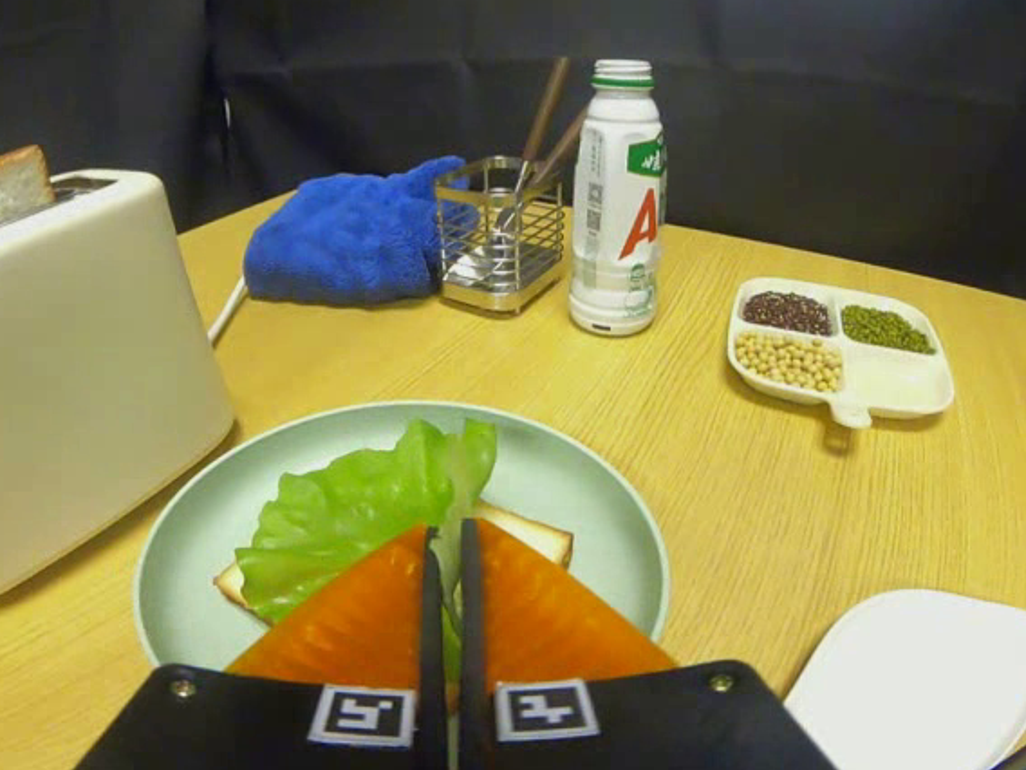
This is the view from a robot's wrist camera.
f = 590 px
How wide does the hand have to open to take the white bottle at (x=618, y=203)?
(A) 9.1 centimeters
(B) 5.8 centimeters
B
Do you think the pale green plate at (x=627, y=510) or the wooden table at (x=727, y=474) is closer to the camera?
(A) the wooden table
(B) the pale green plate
B
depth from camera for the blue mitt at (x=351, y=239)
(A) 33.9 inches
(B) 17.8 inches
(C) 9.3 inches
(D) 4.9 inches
B
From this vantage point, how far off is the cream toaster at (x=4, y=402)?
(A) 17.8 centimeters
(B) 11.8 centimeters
A
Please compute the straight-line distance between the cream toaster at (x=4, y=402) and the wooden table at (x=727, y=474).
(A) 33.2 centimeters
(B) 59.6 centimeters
A
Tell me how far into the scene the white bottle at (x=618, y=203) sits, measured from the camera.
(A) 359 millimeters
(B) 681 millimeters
A
